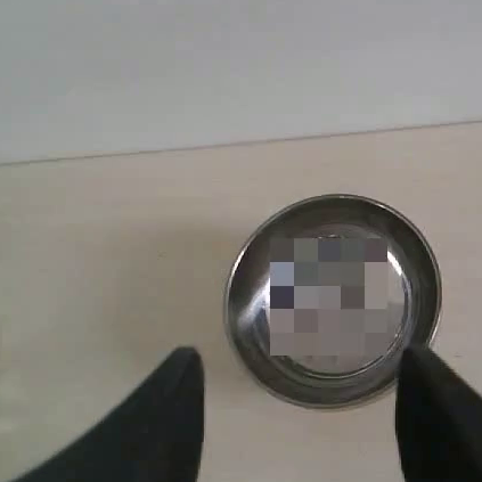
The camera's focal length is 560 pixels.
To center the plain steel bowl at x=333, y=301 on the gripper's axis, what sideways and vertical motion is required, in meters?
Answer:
right: 0.027m / down: 0.114m
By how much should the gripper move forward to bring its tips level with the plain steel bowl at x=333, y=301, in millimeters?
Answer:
263mm
